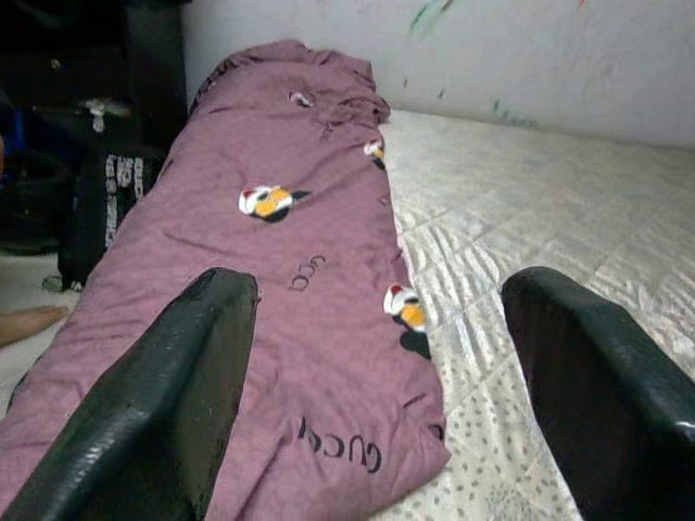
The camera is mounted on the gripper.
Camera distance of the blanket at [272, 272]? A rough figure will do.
Maybe 63 centimeters.
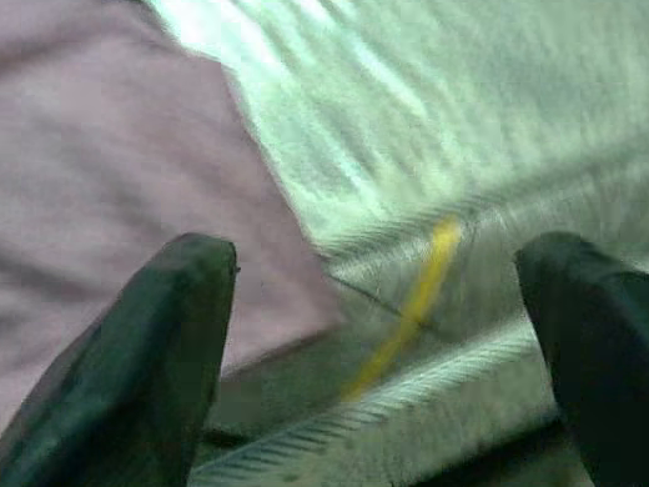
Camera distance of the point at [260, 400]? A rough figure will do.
Maybe 20 centimeters.
